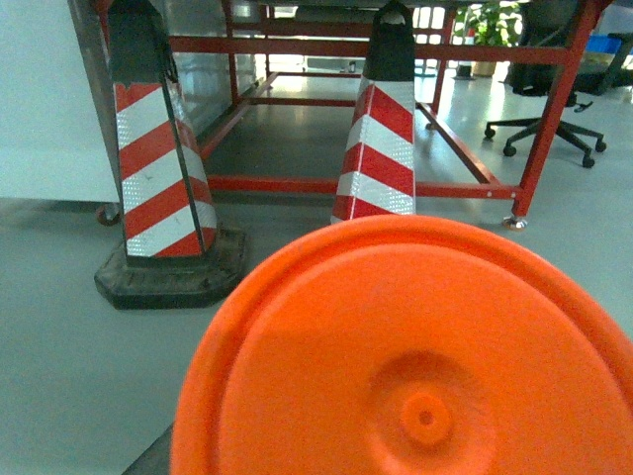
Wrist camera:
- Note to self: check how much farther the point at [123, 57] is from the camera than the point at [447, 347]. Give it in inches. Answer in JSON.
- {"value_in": 28.3}
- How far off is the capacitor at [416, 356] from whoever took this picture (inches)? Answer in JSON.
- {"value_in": 3.1}
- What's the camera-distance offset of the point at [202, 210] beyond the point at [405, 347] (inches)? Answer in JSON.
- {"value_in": 35.9}
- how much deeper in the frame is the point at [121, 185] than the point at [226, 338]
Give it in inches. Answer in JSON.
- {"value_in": 32.3}
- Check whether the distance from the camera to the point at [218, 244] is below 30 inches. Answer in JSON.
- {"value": false}
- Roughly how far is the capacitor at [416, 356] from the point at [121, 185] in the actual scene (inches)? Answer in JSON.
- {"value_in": 38.1}
